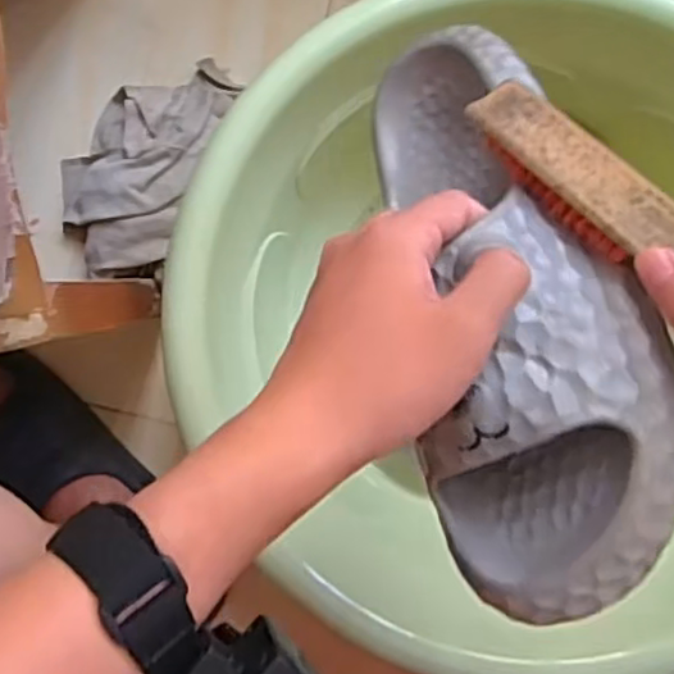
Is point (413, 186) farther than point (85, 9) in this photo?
No

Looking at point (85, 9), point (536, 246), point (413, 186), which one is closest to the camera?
point (536, 246)

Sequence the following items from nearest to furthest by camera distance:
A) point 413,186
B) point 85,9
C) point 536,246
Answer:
point 536,246 < point 413,186 < point 85,9

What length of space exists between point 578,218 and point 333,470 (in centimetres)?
15.6

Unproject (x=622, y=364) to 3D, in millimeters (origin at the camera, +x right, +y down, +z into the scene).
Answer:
(112, 8, 351)

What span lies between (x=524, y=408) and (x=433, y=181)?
158 mm

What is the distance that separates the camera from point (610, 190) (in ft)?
1.21

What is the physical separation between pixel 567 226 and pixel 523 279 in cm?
6.4

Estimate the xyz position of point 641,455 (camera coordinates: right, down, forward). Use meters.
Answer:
(0.115, 0.042, 0.343)

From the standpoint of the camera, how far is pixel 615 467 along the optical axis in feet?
1.19

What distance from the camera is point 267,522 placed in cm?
30.0

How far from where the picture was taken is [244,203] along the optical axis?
586mm

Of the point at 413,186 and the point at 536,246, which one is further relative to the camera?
the point at 413,186

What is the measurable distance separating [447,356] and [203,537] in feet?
0.34

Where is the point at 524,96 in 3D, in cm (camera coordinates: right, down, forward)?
(8.7, -11.2, 38.5)

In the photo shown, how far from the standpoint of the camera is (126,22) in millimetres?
743

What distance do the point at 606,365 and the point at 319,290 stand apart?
11.7 centimetres

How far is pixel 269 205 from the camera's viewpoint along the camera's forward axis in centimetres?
61.3

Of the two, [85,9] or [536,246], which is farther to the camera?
[85,9]

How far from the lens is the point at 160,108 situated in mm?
702

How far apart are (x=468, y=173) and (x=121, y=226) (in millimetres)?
358

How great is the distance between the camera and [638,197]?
0.37 m

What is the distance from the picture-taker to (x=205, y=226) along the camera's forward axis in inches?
22.58
